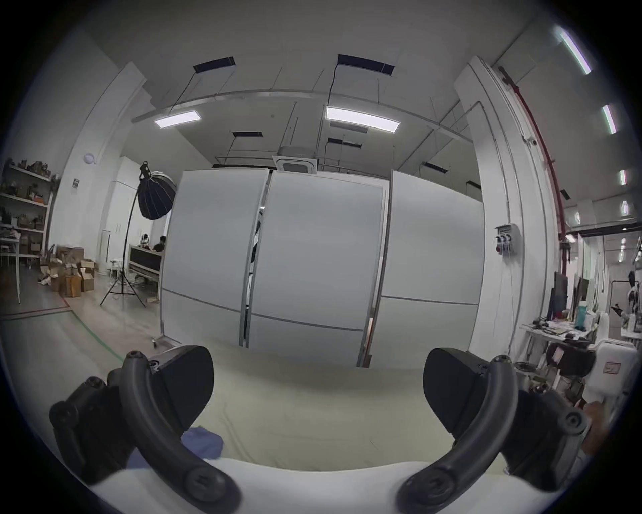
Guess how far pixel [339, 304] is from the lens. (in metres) 1.47 m
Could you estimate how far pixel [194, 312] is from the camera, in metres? 1.43 m
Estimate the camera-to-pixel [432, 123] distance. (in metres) 2.96 m
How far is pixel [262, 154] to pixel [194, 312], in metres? 7.72 m
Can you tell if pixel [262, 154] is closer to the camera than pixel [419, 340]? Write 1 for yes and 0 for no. 0
